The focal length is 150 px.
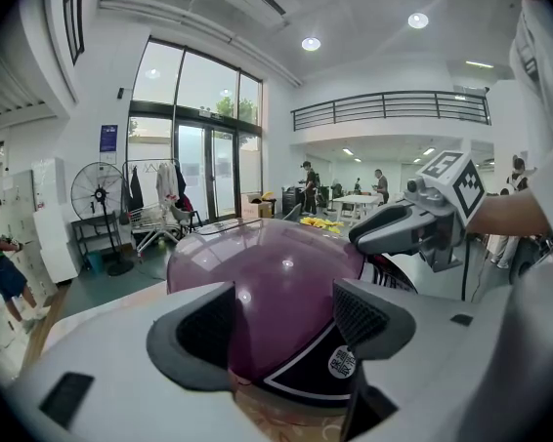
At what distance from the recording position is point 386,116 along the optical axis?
2.925 metres

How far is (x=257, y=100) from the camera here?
386.8cm

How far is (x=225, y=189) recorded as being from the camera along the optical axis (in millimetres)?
3766

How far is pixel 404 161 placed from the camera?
17.699ft

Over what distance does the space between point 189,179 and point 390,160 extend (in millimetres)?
8183

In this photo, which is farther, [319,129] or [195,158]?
[319,129]

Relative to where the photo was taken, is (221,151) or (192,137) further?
(221,151)

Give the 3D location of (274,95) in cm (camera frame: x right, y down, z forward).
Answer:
(-13.4, -417.7, 393.5)

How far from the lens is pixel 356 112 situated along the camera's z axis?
11.167 feet

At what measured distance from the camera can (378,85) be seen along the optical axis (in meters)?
2.688

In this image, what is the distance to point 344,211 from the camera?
4819mm

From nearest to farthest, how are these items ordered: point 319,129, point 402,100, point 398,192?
point 402,100, point 319,129, point 398,192

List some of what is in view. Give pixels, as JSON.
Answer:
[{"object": "purple lid", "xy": [271, 273]}]

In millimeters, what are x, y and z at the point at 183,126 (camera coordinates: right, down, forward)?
(-2079, -2033, 2583)

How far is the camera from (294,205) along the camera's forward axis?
438.7 centimetres

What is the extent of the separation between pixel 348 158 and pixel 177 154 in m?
6.691

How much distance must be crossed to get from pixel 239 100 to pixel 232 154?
5.577 feet

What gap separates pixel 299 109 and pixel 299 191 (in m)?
3.105
